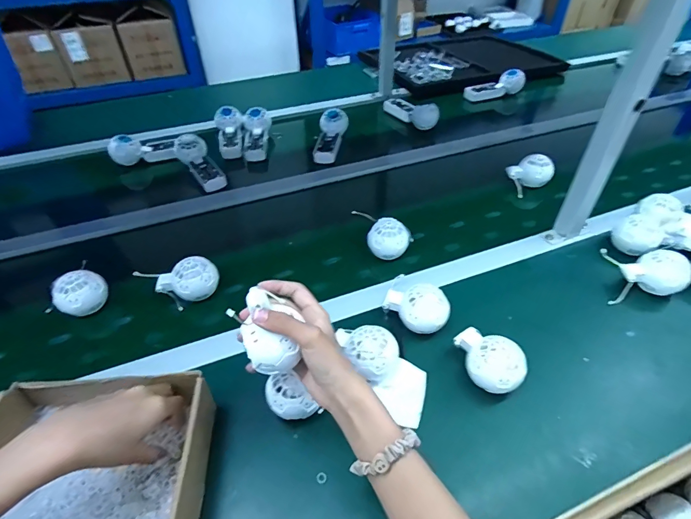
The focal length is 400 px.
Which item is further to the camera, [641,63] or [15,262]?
[15,262]

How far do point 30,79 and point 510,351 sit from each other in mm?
2458

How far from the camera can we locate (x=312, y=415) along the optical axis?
442 millimetres

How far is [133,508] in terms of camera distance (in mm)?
380

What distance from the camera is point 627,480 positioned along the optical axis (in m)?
0.40

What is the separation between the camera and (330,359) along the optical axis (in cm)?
34.7

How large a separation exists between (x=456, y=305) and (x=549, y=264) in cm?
17.0

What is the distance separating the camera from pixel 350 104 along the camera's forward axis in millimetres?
1091

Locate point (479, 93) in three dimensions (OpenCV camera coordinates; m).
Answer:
(0.354, -0.438, 1.047)

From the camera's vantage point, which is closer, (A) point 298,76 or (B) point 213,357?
(B) point 213,357

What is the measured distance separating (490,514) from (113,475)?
0.38 metres

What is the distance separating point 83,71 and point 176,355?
2300 mm

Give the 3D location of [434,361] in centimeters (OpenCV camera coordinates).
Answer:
(11.3, 12.8, 49.9)

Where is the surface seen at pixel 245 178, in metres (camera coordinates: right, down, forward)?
(-0.224, -0.181, 0.883)

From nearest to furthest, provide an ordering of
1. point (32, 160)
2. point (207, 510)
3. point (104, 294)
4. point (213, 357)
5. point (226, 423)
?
point (207, 510), point (226, 423), point (213, 357), point (104, 294), point (32, 160)

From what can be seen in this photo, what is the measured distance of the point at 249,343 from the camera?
1.164ft

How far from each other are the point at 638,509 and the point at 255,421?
1.872 feet

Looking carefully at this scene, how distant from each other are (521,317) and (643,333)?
0.16 meters

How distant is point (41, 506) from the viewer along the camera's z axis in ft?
1.22

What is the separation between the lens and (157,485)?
1.295 ft

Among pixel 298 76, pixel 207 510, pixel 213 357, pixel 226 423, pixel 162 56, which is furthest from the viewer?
pixel 162 56

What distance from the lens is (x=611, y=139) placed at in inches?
21.20

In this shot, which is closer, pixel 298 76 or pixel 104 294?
pixel 104 294
